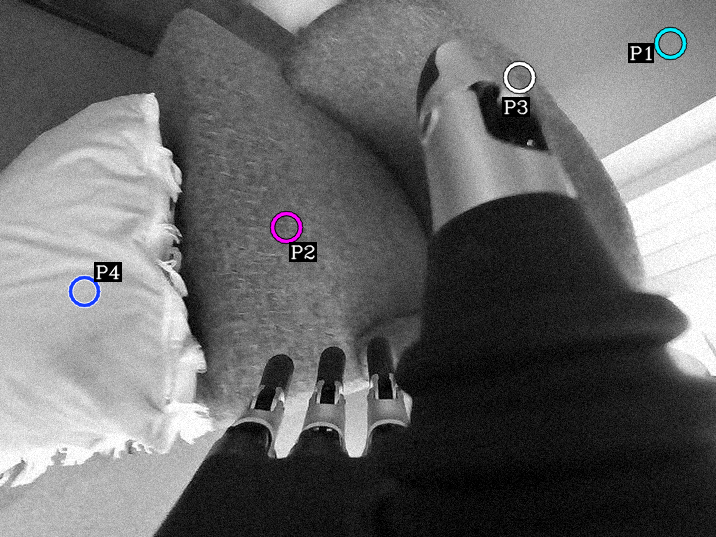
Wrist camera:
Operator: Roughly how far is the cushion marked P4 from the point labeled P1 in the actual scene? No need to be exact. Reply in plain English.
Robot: The estimated distance from the point labeled P1 to the cushion marked P4 is 1135 millimetres.
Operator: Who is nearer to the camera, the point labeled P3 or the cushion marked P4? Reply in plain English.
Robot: Out of the point labeled P3 and the cushion marked P4, closest to the camera is the cushion marked P4.
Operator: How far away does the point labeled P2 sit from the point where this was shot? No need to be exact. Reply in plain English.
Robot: The point labeled P2 sits 427 millimetres from the camera.
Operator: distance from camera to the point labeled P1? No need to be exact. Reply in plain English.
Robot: Along the camera's viewing axis, the point labeled P1 is 719 millimetres out.
